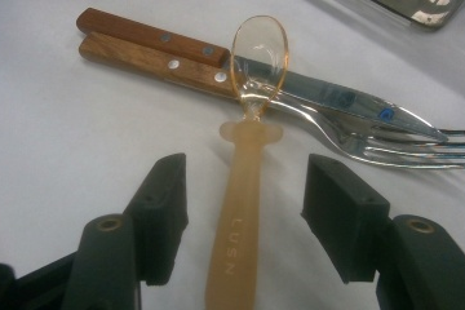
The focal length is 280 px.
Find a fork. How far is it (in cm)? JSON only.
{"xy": [377, 145], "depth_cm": 12.9}
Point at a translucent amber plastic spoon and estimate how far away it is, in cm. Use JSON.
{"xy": [238, 296], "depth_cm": 9.5}
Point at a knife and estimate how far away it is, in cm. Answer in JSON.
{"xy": [124, 43], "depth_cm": 15.8}
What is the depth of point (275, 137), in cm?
12.0
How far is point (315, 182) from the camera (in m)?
0.088
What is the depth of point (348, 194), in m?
0.072
